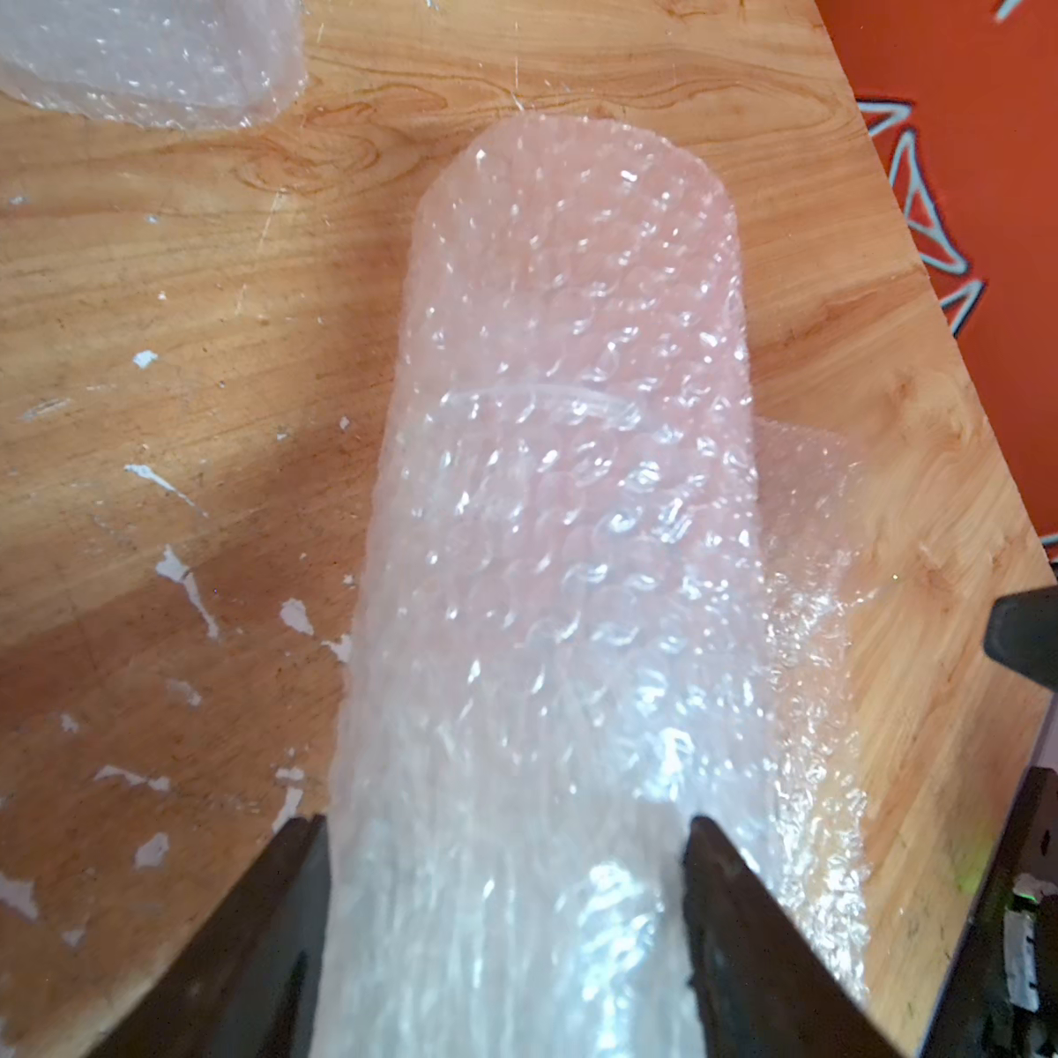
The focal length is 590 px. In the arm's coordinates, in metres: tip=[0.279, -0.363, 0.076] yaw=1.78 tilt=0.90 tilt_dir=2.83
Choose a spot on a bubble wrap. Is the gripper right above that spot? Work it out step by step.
Bubble wrap: pixel (175, 63)
Spot straight below the gripper: (376, 798)
Gap right in the picture ≈ -0.066 m
Gap up in the picture ≈ 0.169 m
Picture right, in the arm's axes = (cos(yaw), sin(yaw)) = (cos(1.78), sin(1.78)) = (-0.208, 0.978)
Picture up, in the arm's axes = (-sin(yaw), cos(yaw)) = (-0.978, -0.208)
Move = gap right × picture right + gap up × picture up = -0.066 × (-0.208, 0.978) + 0.169 × (-0.978, -0.208) = (-0.152, -0.100) m
Goal = tip + move = (0.279, -0.363) + (-0.152, -0.100) = (0.127, -0.463) m
Length of the move = √((-0.152)² + (-0.100)²) = 0.182 m
Lined up (within 0.02 m)? 0.182 ≥ 0.02, so no
